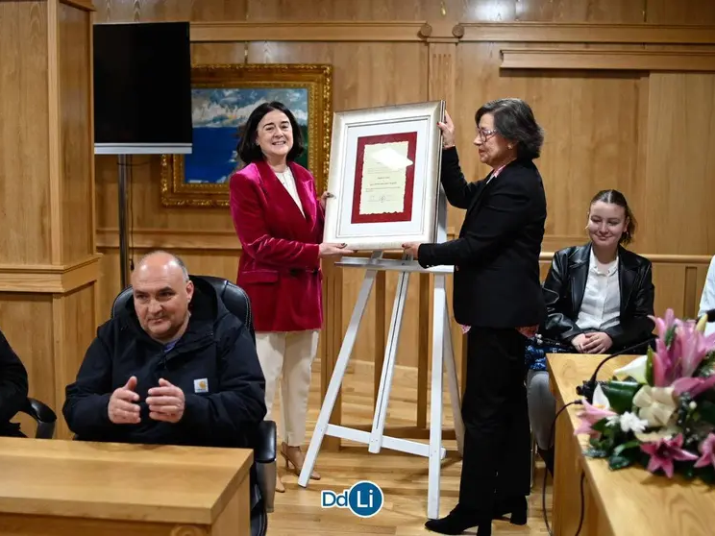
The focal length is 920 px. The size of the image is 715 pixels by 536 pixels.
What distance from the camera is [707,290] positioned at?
3562 mm

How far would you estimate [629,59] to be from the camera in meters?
5.19

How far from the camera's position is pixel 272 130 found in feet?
11.4

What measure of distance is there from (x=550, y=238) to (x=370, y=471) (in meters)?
2.12

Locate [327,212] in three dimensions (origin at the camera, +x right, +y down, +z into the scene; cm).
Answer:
(-11, -21, 348)

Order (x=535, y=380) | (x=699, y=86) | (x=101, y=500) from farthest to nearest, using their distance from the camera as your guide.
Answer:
(x=699, y=86) > (x=535, y=380) > (x=101, y=500)

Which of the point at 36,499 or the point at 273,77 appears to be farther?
the point at 273,77

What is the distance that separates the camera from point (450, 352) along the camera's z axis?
11.7 feet

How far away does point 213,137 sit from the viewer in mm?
5504

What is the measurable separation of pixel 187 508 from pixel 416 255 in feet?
5.61

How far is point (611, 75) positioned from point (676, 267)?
45.4 inches

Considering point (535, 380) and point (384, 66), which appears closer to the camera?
point (535, 380)

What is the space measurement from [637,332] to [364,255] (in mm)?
1189

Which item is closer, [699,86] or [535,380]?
[535,380]

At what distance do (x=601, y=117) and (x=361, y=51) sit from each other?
1.44 meters

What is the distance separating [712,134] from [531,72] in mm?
1082

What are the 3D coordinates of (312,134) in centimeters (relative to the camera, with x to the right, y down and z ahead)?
(-26, -78, 541)

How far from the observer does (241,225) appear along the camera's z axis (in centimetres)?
347

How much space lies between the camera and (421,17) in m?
5.29

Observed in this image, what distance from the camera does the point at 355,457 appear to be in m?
4.00

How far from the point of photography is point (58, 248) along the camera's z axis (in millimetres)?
3388

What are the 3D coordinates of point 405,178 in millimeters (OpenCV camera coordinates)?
(171, -324, 3309)

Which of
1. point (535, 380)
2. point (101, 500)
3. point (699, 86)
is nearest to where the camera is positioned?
point (101, 500)
